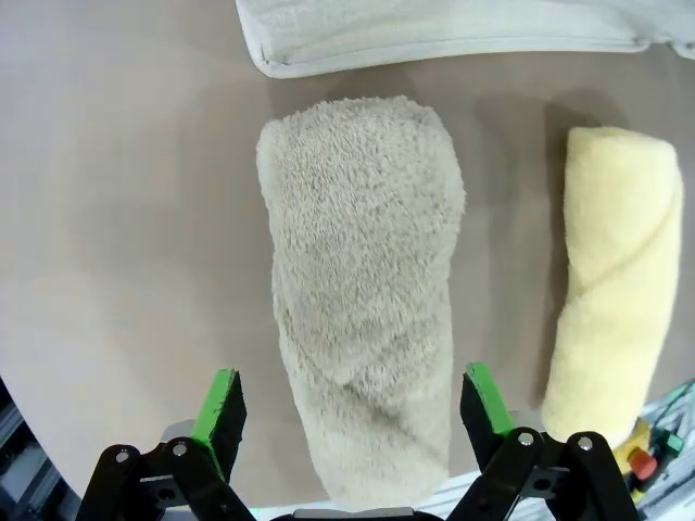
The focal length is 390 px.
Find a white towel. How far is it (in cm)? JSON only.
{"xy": [361, 174], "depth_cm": 14.4}
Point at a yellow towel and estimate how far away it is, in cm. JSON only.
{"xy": [623, 185], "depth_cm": 16.8}
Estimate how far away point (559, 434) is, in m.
0.23
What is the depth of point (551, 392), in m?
0.25
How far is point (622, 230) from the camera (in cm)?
17.4
